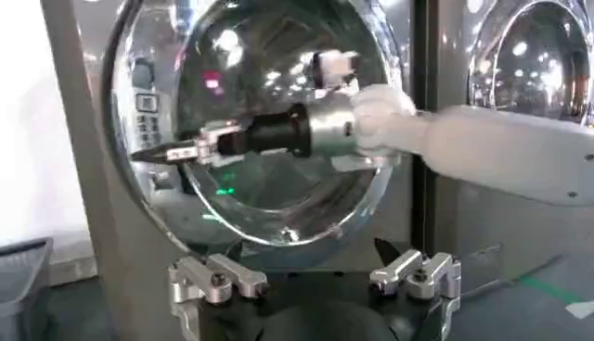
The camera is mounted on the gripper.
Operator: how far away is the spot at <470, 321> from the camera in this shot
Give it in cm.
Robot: 79 cm
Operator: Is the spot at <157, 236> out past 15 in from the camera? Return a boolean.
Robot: true
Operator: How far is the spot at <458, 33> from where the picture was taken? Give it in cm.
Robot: 74 cm
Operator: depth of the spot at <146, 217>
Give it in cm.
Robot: 51 cm
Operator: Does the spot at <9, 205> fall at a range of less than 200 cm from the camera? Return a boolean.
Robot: true
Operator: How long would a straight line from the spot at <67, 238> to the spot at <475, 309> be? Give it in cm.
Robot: 132 cm
